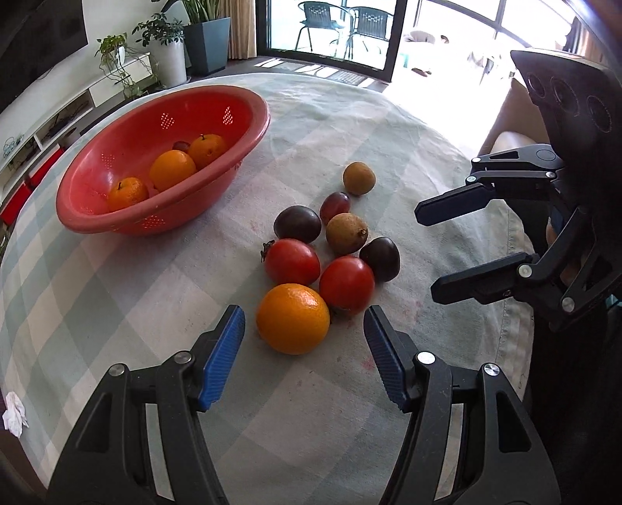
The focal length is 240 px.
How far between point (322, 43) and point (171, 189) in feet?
8.830

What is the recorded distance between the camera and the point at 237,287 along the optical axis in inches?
5.80

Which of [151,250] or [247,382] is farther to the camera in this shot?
[151,250]

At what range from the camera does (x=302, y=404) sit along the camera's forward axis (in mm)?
112

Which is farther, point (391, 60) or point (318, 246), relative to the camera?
point (391, 60)

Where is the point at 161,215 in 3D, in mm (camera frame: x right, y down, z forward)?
(-87, -21, 129)

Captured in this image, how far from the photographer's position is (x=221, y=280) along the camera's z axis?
0.149m

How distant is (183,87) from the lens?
34.3 centimetres

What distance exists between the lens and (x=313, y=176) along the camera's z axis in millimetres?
203

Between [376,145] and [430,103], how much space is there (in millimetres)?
1975

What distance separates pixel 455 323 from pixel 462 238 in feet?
0.254

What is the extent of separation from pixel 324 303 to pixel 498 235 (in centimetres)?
19.2

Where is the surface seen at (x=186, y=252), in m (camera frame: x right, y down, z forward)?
(-0.084, 0.003, 0.158)

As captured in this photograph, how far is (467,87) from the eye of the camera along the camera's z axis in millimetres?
1976

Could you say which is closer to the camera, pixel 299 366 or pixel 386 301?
pixel 299 366

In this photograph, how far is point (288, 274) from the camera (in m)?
0.130

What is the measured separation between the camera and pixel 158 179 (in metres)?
0.161
